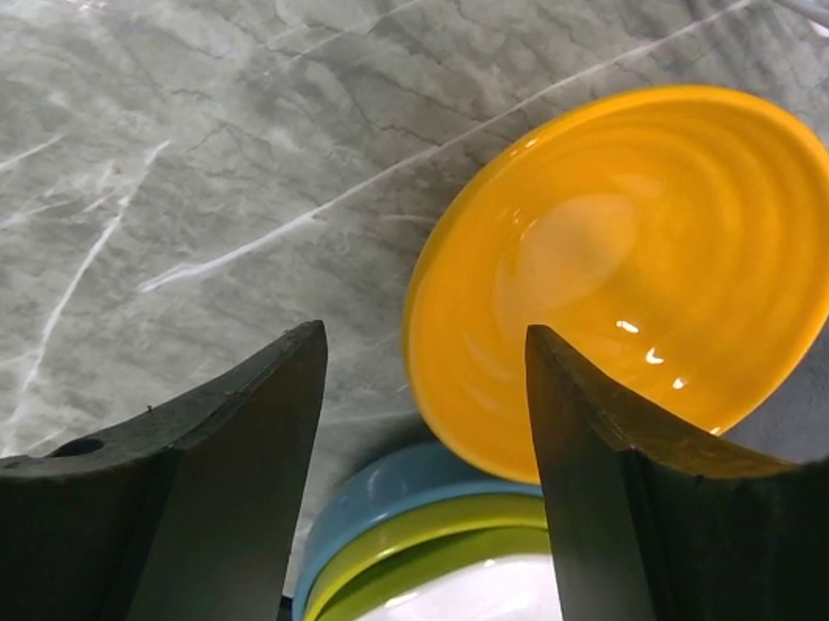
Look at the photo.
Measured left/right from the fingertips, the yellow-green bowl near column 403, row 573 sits 7mm left.
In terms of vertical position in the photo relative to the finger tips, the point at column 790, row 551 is further down.
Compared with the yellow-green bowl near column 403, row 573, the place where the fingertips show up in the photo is higher.
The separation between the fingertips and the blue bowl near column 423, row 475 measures 76mm.
